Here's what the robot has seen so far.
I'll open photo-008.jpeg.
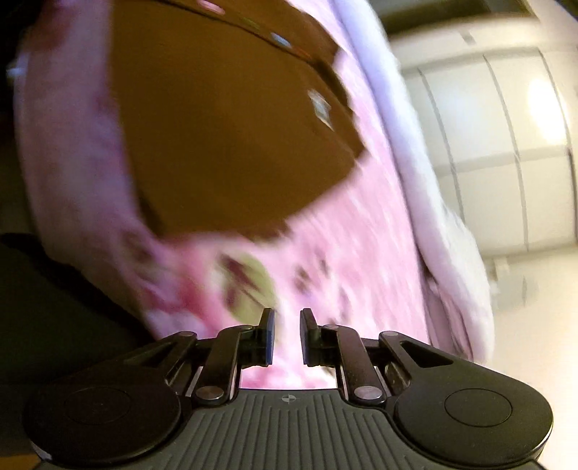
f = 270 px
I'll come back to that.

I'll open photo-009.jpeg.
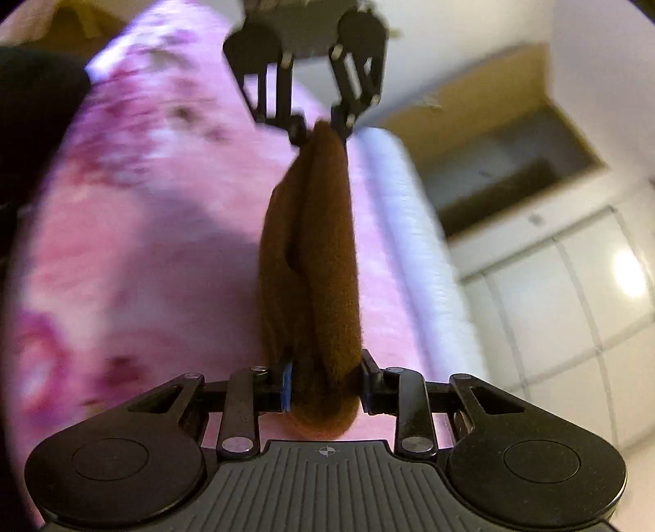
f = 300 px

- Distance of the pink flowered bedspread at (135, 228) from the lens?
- 0.231 m
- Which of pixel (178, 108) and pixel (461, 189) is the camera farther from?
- pixel (461, 189)
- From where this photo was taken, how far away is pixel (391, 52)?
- 1.423 m
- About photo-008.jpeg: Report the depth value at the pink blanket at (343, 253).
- 0.308 m
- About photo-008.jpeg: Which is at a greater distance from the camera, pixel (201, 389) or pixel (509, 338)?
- pixel (509, 338)
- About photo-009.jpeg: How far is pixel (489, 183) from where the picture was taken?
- 2.593 m
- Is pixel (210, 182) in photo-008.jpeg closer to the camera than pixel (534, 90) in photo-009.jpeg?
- yes
